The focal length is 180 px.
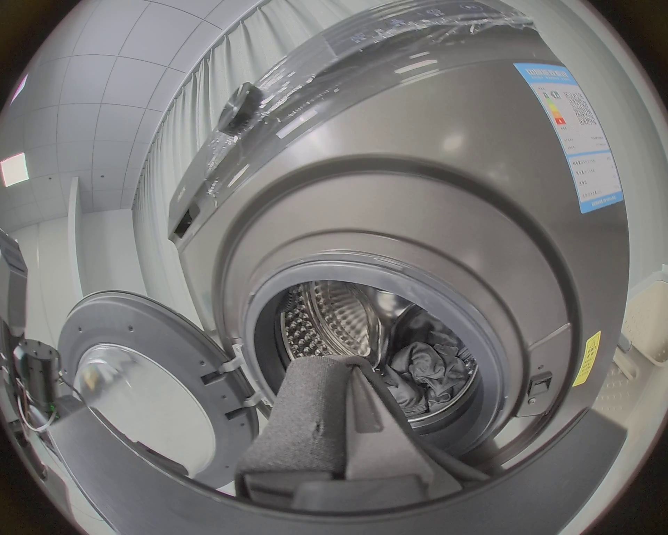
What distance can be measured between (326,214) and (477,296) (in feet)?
0.415

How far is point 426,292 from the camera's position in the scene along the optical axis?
11.5 centimetres

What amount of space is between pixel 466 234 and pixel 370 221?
0.216 ft

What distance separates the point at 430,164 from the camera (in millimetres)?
93

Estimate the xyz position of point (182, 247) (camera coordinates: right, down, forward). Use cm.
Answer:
(-27.8, -3.6, 27.1)

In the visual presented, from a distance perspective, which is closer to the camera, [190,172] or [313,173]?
[313,173]

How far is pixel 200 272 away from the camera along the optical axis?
25.0 cm

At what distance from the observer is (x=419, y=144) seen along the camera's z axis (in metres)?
0.092

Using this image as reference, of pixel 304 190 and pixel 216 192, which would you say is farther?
pixel 216 192

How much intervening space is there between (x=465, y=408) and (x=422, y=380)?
185 mm

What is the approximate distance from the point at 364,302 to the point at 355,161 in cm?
37.7

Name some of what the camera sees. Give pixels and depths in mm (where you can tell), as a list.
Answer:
- ceiling panel (14, 169)
- drum (334, 316): 501 mm

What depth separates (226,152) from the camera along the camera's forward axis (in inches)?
6.04

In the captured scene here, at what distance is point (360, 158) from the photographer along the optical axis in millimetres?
111

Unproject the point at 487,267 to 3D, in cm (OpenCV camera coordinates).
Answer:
(10.1, 0.0, 9.6)

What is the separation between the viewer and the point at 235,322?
0.245m

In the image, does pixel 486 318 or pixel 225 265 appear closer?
pixel 486 318

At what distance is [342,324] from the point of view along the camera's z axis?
491mm
